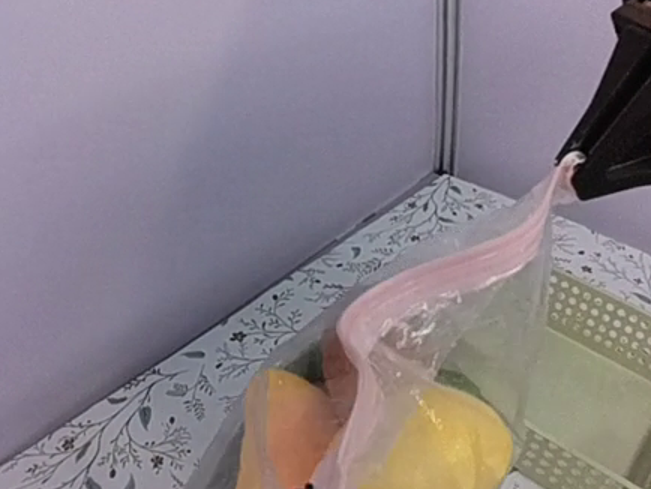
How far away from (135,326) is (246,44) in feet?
1.11

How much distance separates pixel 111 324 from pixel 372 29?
513 millimetres

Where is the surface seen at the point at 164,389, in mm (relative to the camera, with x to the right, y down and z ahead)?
(-180, 162, 538)

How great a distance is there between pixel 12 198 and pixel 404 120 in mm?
595

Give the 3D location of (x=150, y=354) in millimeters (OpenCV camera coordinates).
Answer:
(-208, 131, 577)

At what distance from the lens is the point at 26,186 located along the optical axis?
0.40m

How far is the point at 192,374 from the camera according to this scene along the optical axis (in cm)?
55.5

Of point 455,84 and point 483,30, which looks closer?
point 483,30

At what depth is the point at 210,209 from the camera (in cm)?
57.4

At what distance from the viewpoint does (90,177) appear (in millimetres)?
450

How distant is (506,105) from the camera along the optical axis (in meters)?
0.80

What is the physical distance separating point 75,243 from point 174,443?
22.4 centimetres

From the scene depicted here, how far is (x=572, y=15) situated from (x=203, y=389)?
0.71m

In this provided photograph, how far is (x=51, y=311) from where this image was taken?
0.46 meters

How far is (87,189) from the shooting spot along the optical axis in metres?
0.45

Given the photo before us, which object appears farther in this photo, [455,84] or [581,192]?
[455,84]

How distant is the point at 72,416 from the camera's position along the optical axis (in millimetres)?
515

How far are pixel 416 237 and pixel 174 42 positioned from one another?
1.439ft

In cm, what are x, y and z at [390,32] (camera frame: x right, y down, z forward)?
(9.6, -31.0, 70.2)

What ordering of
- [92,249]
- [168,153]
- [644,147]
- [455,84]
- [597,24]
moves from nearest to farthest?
1. [644,147]
2. [92,249]
3. [168,153]
4. [597,24]
5. [455,84]

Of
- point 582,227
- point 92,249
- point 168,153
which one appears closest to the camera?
point 92,249

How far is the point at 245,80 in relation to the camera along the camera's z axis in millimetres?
548
